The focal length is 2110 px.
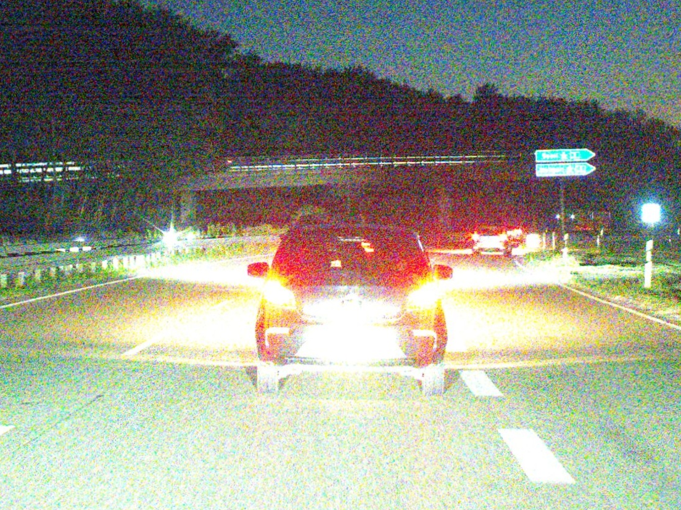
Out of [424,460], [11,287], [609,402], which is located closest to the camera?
[424,460]

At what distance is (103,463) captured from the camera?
13113 mm

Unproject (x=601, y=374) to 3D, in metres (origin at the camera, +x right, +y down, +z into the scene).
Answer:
(2.60, 1.18, 21.08)

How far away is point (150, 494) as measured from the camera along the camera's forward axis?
11.6m

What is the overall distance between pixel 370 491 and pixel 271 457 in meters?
1.69

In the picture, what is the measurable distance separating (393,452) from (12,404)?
4.34 metres

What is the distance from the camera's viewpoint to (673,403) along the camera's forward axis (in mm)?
17729

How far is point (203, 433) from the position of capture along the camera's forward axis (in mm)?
14956

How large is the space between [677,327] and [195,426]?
15.7m

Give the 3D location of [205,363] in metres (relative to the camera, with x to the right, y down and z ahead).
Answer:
(-1.41, 1.12, 22.08)

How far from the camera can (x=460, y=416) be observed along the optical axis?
16.4 meters

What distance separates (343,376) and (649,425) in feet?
8.12

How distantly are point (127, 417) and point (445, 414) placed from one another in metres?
2.53

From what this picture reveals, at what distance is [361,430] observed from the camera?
15.2 metres

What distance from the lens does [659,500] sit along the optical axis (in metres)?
11.6

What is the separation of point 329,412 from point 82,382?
3.41m

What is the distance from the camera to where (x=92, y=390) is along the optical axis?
60.8 ft

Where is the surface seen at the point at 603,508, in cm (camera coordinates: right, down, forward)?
(141, 135, 1131)

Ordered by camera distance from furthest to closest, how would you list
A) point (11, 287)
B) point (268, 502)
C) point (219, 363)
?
point (11, 287)
point (219, 363)
point (268, 502)

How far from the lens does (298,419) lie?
16.0 metres

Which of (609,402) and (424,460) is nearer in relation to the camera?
(424,460)

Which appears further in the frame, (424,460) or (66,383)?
(66,383)
